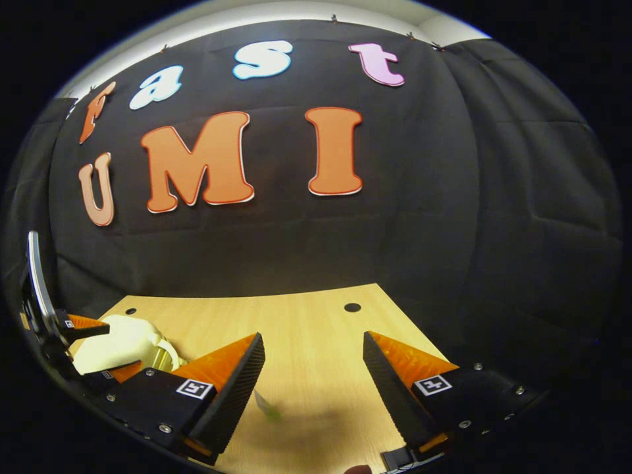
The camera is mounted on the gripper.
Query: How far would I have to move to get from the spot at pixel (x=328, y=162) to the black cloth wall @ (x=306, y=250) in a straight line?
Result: That's roughly 32.3 centimeters.
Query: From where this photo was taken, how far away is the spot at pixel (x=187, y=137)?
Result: It's 48.5 centimeters away.
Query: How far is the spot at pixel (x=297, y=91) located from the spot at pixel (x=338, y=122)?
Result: My estimate is 17.2 centimeters.
